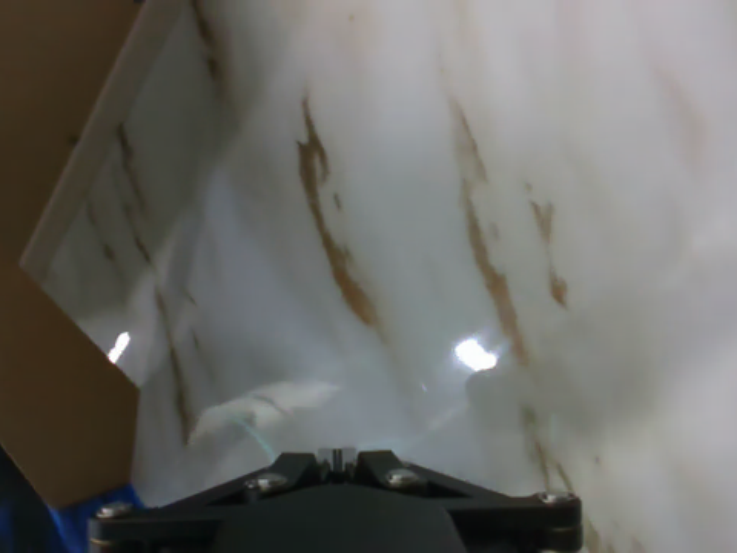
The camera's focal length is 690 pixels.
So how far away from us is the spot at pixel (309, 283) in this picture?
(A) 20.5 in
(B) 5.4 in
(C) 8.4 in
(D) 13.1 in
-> D
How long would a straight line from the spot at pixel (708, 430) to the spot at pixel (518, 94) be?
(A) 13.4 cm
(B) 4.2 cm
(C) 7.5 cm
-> A
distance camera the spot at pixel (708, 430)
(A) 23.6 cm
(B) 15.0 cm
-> A
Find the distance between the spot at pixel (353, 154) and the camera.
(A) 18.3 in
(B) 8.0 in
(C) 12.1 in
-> C
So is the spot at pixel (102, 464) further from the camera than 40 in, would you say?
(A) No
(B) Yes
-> A
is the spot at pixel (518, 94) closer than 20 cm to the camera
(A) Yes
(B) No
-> B
